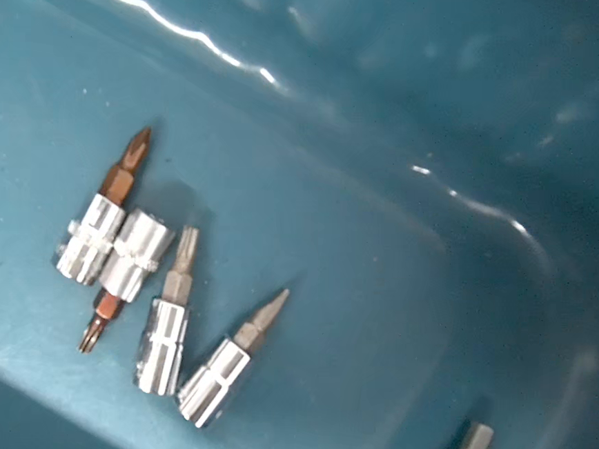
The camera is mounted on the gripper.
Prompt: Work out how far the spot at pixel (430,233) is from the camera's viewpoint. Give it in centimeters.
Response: About 12.7 cm

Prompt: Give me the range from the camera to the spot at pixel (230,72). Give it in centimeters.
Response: About 11.8 cm

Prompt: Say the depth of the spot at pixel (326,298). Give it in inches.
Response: About 4.8 in

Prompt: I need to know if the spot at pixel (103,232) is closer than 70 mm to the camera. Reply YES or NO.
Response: NO

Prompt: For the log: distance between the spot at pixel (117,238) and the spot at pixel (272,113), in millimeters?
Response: About 48 mm

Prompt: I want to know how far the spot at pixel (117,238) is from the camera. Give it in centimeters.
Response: About 11.0 cm

